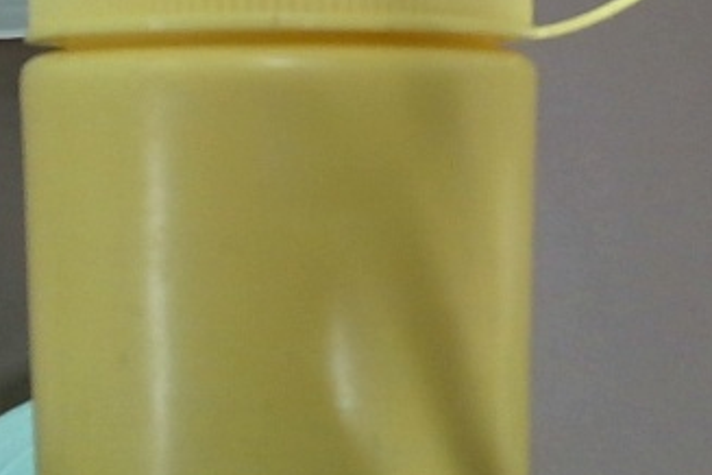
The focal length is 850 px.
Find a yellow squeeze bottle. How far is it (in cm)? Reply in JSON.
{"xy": [279, 99], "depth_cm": 7.7}
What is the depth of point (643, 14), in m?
0.357
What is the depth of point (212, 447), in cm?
8.0
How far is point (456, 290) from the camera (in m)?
0.085
